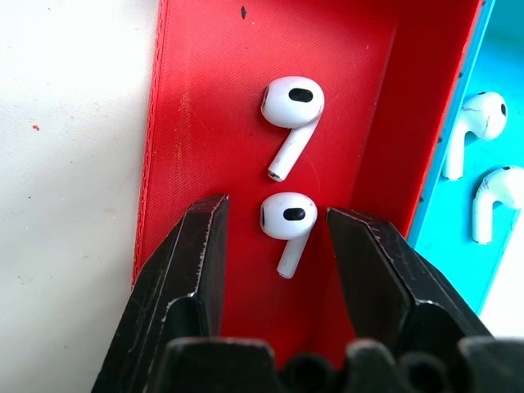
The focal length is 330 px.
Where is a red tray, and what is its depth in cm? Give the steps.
Location: (382, 57)
Endpoints: (145, 158), (421, 186)
Size in pixels = sqrt((421 - 145)^2 + (186 - 158)^2) = 277 px
Real size: about 7.7 cm
Depth = focal length * real size / size in pixels = 330 * 7.7 / 277 = 9.2 cm
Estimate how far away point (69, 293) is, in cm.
10.3
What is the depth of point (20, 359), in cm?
10.6
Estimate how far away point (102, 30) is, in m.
0.09
